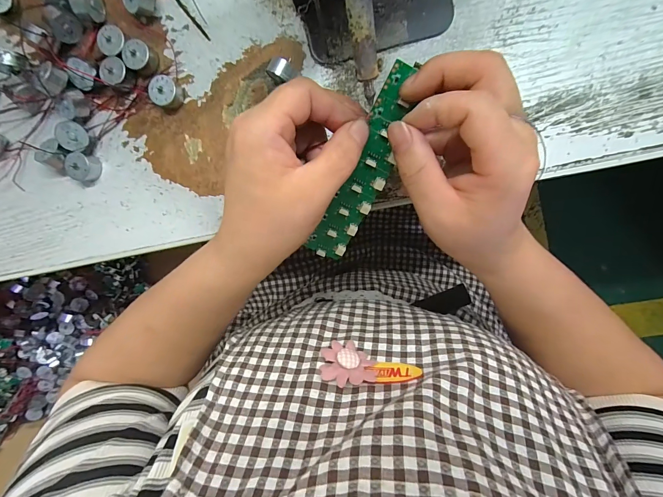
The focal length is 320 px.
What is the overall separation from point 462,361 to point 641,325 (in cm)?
109.0

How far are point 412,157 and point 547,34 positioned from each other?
0.166 metres

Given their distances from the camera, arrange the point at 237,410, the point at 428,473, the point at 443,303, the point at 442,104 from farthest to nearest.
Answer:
the point at 443,303 > the point at 237,410 > the point at 442,104 > the point at 428,473

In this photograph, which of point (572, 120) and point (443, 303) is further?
point (443, 303)

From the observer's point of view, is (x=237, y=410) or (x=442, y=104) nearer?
(x=442, y=104)

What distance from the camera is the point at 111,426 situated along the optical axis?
0.210 m

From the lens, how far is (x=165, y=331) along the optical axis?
225 mm

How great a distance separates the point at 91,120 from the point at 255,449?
29.8cm

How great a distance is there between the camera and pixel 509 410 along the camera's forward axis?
7.00 inches

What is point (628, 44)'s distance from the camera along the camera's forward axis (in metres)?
0.227

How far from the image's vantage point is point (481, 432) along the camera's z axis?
0.164 metres

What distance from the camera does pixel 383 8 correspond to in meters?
0.242

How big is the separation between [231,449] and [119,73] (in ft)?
0.954

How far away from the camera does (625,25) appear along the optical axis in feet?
0.742

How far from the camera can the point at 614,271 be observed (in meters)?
0.880

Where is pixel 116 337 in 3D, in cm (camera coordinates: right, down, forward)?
(-17.1, 7.1, 25.2)

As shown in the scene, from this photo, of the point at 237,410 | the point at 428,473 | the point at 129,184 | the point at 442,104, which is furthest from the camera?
the point at 129,184

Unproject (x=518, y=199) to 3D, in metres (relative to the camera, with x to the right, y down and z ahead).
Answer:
(0.096, -0.025, 0.163)

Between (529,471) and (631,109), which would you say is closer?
(529,471)

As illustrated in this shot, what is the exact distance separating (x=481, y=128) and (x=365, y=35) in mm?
72

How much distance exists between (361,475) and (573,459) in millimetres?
116

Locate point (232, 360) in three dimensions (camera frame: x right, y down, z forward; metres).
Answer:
(-0.067, 0.077, 0.216)

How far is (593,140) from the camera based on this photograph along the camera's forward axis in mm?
234
